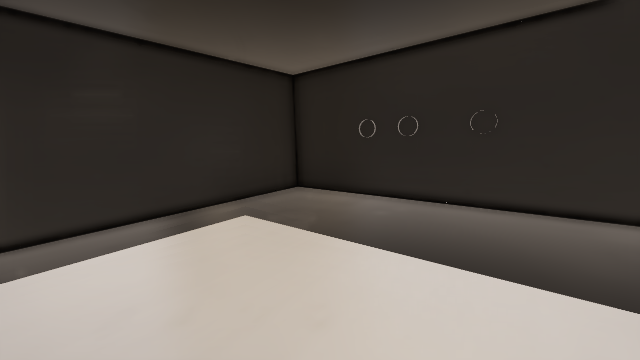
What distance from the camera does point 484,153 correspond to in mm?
177

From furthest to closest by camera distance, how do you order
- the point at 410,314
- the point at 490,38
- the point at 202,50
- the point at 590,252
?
the point at 202,50
the point at 490,38
the point at 590,252
the point at 410,314

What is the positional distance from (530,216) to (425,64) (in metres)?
0.120

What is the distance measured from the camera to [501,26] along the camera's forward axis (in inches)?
6.37

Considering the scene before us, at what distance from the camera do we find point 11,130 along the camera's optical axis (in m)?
0.129

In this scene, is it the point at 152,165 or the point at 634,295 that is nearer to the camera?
the point at 634,295

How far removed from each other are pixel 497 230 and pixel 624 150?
0.077 m

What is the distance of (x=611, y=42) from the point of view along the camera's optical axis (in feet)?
0.445

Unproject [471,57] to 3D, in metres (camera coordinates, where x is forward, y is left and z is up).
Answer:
(0.174, -0.098, 0.080)

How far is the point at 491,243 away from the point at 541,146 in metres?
0.081

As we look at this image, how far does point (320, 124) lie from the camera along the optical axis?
259 mm

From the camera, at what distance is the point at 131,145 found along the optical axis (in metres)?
0.168

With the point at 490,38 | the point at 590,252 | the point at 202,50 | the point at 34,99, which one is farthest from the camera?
the point at 202,50

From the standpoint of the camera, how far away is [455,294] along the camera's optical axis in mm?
83

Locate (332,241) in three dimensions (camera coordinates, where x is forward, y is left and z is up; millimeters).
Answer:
(130, -6, -30)

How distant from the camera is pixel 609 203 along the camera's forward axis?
144mm

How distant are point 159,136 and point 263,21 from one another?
0.102 metres

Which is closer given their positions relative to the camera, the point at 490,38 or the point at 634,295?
the point at 634,295

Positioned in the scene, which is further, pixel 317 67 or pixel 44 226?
pixel 317 67

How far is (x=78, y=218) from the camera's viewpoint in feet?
0.495

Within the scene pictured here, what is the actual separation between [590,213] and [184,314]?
0.204 m

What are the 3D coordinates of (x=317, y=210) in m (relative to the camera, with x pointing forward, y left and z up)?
(0.188, 0.002, -0.021)
